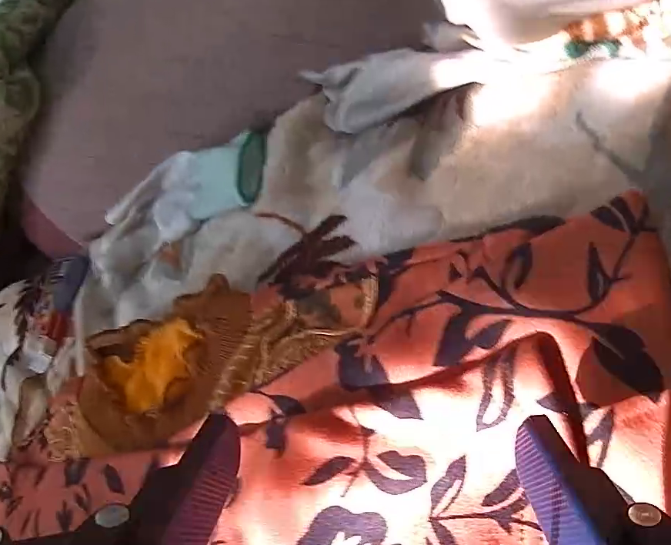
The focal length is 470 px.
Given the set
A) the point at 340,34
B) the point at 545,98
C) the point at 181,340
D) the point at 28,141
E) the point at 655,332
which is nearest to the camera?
the point at 655,332

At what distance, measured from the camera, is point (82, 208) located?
1.402 feet

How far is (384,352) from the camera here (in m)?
0.177

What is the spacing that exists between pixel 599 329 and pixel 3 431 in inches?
20.57

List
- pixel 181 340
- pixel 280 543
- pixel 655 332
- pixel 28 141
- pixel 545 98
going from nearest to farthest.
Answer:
pixel 655 332 → pixel 280 543 → pixel 545 98 → pixel 181 340 → pixel 28 141

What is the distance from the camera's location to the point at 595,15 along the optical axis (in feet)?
0.643

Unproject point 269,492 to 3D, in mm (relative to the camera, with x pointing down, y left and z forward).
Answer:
(85, 27, 169)

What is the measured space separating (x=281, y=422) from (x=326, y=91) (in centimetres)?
21.5

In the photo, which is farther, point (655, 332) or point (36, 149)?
point (36, 149)

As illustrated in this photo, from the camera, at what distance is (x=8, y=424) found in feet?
1.252

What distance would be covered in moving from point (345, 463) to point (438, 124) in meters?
0.185

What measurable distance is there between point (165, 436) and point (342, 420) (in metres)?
0.118

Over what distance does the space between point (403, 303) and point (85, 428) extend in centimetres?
23.4

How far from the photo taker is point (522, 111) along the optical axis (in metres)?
0.226

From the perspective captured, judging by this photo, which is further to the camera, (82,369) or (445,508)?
(82,369)

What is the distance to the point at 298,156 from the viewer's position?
296 millimetres

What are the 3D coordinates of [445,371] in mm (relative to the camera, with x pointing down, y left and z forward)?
(34, -38, 159)

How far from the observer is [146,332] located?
0.944 feet

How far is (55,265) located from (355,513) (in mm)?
449

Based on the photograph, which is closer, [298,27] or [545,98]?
[545,98]

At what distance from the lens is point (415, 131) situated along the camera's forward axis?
0.837ft

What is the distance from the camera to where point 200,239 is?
12.86 inches

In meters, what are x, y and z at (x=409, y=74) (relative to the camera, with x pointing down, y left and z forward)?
(-0.111, -0.040, 0.247)
